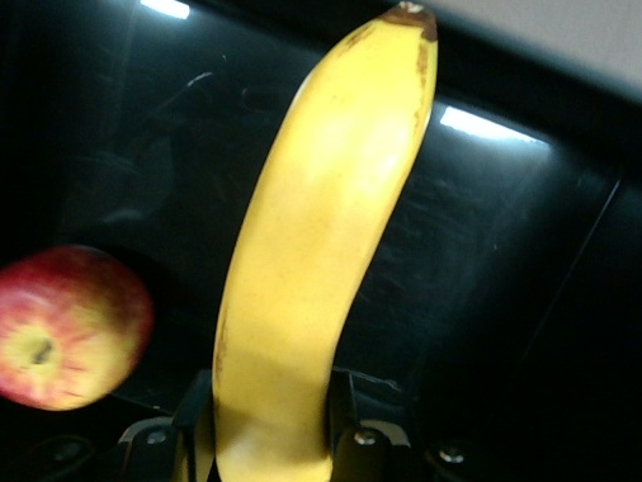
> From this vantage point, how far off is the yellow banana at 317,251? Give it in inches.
5 in
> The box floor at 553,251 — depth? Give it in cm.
26 cm
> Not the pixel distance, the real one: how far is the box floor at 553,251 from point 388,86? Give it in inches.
7 in
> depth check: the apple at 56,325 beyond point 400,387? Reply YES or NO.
NO
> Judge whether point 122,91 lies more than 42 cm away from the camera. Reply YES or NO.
NO
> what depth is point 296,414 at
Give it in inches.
5 in
